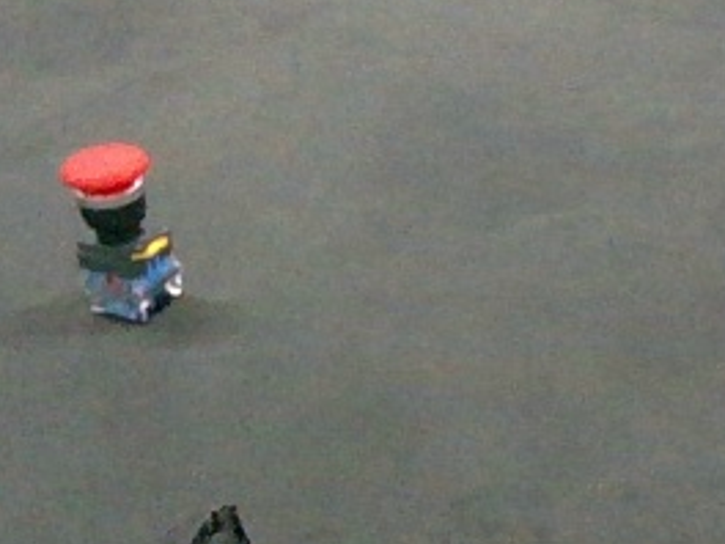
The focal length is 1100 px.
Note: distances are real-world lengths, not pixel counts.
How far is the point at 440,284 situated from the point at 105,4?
0.60 metres

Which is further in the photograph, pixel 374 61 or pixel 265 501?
pixel 374 61

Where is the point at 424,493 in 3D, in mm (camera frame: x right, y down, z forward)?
(24, 85, 427)

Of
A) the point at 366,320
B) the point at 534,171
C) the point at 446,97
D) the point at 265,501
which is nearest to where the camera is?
the point at 265,501

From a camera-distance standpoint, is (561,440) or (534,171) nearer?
(561,440)

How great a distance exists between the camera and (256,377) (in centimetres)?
50.8

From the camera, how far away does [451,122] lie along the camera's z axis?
762 millimetres

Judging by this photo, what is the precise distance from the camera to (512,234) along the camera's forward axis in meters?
0.61

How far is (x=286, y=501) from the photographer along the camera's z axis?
434 millimetres

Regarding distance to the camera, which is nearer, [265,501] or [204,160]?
[265,501]

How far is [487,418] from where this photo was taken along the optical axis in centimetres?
46.3

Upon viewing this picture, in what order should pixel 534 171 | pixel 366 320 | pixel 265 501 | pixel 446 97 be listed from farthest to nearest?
pixel 446 97 > pixel 534 171 > pixel 366 320 > pixel 265 501

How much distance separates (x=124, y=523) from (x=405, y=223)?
25.8 cm

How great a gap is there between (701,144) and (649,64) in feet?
0.51

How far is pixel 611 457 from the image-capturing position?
0.43 meters

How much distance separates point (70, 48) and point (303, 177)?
337mm

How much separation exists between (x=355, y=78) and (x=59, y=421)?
43.1 centimetres

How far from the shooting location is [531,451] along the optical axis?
17.38 inches

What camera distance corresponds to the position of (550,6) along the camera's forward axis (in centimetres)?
97.2

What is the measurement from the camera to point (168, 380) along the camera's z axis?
1.682ft

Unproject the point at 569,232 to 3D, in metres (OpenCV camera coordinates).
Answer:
(0.115, -0.022, 0.608)

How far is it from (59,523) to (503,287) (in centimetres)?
23.5

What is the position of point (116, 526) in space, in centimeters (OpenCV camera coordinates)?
(-8.9, 9.5, 43.3)
